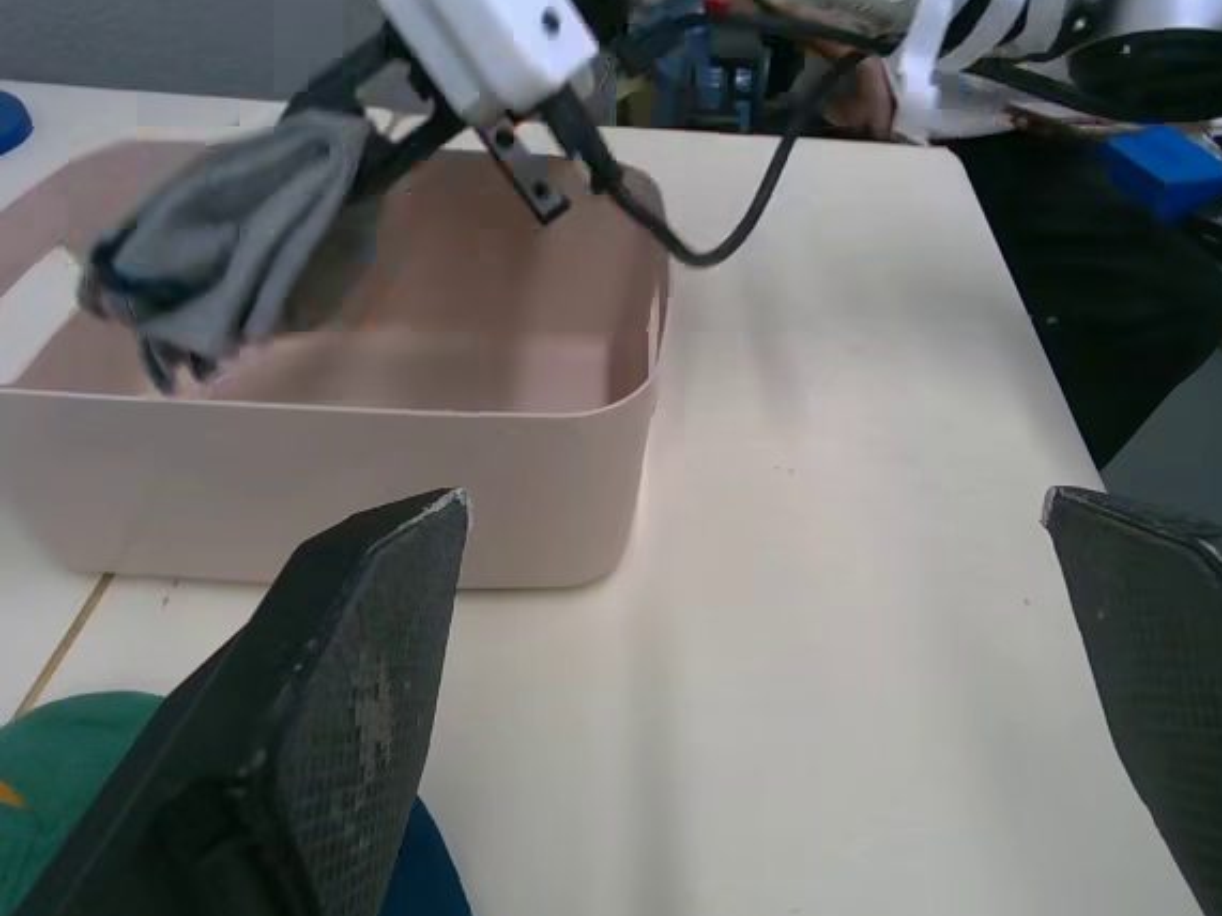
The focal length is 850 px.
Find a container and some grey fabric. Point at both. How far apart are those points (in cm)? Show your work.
Container: at (486, 369), depth: about 39.4 cm
Grey fabric: at (249, 251), depth: about 23.6 cm
Offset in the image plane: about 3.7 cm
Depth offset = 39.4 - 23.6 = 15.8 cm
Straight-line distance = sqrt(offset in the image plane^2 + depth offset^2) = sqrt(3.7^2 + 15.8^2) = 16.2 cm
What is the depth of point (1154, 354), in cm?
87.1
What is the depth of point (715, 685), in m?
0.292
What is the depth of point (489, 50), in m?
0.205
